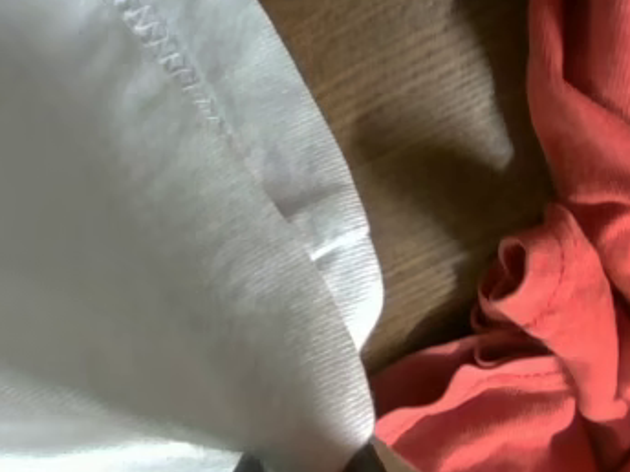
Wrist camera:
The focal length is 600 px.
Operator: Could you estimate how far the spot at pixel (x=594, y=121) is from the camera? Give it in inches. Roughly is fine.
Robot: around 5 inches
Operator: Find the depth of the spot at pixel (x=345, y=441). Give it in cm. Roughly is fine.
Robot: around 8 centimeters
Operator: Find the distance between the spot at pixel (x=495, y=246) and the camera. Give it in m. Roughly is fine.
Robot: around 0.16 meters
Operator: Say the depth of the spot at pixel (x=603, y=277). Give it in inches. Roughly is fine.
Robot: around 5 inches
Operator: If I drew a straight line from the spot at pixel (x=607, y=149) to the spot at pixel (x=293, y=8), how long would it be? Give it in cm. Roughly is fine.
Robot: around 7 centimeters
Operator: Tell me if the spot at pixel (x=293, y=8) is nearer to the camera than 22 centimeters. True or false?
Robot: true
